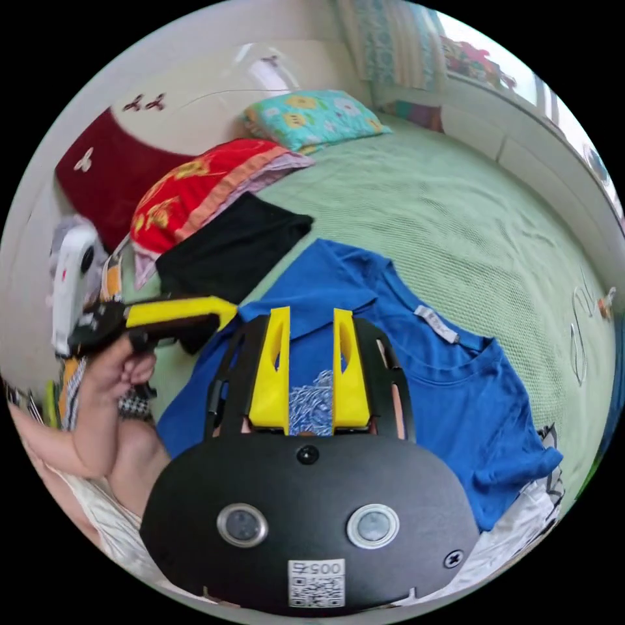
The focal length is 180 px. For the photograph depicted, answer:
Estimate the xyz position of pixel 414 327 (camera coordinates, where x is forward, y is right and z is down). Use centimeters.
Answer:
(21.2, 12.5, 1.3)

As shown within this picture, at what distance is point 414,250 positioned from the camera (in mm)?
262

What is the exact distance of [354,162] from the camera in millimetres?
423

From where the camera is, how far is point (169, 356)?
277mm

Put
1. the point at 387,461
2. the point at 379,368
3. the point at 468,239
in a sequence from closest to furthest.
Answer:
the point at 387,461 → the point at 379,368 → the point at 468,239

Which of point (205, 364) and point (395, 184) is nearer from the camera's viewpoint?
point (205, 364)

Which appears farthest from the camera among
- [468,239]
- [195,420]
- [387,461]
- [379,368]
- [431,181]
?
[431,181]

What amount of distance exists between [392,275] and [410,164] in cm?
46.3

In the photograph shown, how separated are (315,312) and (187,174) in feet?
1.779

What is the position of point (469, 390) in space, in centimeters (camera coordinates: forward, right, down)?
(17.2, 19.7, 9.5)

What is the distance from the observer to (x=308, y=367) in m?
0.217

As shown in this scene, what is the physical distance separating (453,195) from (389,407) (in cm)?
52.3

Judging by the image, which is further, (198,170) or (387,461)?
(198,170)

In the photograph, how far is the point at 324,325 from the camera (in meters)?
0.227

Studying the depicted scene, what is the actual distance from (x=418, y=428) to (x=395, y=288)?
0.185m

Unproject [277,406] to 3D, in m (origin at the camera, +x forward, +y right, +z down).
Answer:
(0.064, -0.014, 0.034)

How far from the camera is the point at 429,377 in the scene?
189 mm

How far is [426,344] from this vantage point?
0.202m

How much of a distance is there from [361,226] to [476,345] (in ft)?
0.886

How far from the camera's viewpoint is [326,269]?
254 mm

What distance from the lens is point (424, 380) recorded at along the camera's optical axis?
0.190m

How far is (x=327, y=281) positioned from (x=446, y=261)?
205mm

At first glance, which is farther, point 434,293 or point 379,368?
point 434,293
